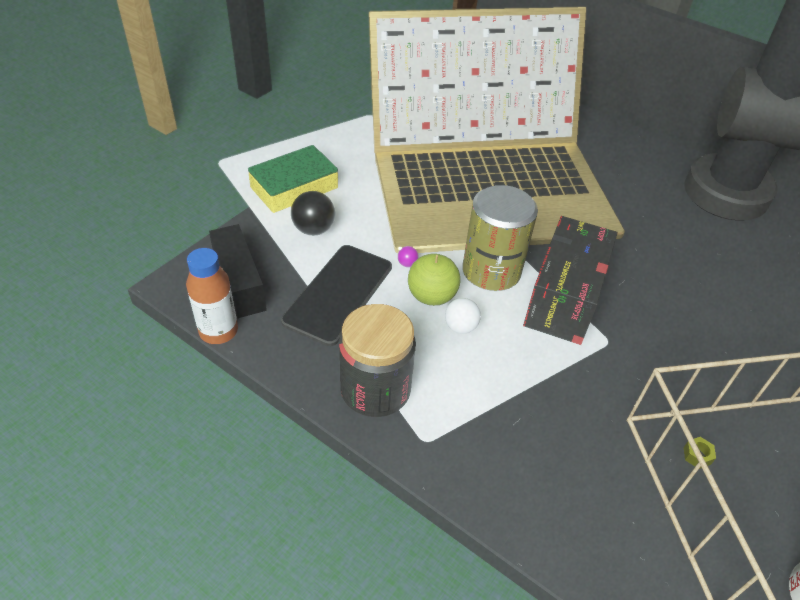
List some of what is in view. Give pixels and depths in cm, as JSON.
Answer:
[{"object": "nut", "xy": [704, 448], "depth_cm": 68.9}, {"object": "jar", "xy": [376, 359], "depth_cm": 62.8}]

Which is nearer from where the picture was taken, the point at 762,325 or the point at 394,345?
the point at 394,345

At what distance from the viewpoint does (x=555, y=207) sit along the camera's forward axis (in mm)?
926

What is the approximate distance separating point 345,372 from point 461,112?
492mm

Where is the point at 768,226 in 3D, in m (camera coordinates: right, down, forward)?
(0.509, -0.101, 0.941)

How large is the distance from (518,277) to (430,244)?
11.9 centimetres

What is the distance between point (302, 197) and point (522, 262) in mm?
282

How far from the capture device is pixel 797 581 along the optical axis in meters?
0.587

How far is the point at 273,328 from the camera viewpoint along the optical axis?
77.4cm

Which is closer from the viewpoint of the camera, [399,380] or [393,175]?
[399,380]

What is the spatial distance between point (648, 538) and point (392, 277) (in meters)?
0.402

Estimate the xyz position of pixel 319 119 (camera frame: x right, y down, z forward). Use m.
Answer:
(-0.270, -0.604, 2.284)

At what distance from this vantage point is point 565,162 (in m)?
0.995

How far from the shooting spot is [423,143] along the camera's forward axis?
995 mm

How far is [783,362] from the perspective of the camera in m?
0.676

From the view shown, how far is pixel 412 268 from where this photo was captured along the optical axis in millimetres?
787

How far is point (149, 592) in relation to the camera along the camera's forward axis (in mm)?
1235
